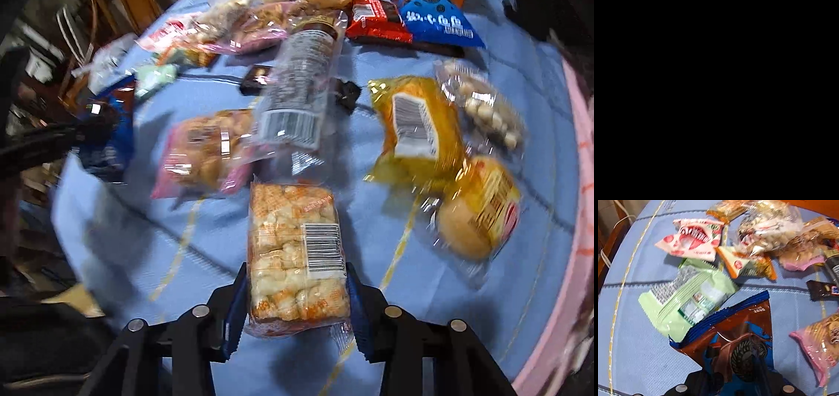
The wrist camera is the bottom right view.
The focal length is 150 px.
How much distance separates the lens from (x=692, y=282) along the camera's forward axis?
0.587 ft

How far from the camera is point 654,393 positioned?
5.91 inches

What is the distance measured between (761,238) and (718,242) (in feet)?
0.206

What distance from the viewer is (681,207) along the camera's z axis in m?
0.277

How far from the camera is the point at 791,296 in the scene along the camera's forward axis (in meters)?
0.195

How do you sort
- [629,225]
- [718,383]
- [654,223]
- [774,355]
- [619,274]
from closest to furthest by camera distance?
[718,383] < [774,355] < [619,274] < [654,223] < [629,225]

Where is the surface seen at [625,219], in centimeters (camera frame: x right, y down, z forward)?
(-35.4, -31.1, 43.2)

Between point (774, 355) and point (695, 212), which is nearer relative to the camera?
point (774, 355)

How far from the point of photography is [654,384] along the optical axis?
6.08 inches

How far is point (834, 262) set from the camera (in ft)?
0.595

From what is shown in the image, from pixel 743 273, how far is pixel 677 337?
11.3 centimetres

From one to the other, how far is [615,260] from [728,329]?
25.8 centimetres

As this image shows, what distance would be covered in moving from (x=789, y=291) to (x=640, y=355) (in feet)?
0.733

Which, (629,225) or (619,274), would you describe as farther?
(629,225)

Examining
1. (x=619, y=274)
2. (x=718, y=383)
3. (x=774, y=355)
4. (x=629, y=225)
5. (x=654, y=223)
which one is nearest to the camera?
(x=718, y=383)

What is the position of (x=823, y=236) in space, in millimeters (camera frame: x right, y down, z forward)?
(177, -119, 203)

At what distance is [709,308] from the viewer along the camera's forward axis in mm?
175

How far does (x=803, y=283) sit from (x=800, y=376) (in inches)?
5.34

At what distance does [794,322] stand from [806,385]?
8.9 cm

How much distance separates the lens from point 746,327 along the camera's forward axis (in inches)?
4.12

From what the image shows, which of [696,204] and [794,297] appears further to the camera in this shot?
[696,204]

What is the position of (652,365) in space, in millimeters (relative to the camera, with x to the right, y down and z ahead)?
(-86, 80, 164)

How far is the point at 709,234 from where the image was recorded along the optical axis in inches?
8.63
